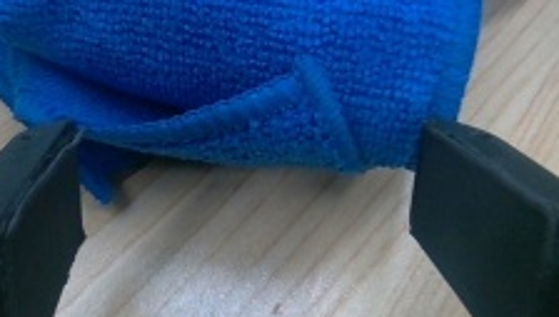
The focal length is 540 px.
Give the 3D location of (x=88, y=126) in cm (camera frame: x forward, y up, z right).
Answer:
(10.7, 0.7, -3.9)

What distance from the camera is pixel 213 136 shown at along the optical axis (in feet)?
0.378

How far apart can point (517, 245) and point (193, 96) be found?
6.7 centimetres

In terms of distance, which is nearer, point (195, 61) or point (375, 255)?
point (195, 61)

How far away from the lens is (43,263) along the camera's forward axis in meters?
0.075

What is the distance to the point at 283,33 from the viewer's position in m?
0.108

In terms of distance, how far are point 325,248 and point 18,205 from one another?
0.083 m

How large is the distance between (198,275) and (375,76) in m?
0.061

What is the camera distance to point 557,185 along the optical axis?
0.078 metres

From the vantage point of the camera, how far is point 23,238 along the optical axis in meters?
0.067

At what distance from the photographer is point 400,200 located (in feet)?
0.471

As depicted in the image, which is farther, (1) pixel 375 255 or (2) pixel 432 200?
(1) pixel 375 255

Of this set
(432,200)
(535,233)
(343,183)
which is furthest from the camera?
(343,183)

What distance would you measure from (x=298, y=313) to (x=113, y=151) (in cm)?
6.0

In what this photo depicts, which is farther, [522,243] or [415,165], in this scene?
[415,165]

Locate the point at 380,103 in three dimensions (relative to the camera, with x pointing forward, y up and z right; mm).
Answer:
(102, 10, 18)

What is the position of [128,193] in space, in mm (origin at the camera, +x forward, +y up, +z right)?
(137, -9, -39)

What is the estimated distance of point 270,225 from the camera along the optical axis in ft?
0.448

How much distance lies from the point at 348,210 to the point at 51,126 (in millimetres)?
79

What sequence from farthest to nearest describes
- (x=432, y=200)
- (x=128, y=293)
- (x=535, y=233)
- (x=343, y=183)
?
(x=343, y=183) > (x=128, y=293) > (x=432, y=200) > (x=535, y=233)

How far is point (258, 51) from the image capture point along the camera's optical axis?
4.30 inches

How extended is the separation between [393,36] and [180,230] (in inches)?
2.64

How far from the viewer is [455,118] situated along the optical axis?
0.332ft
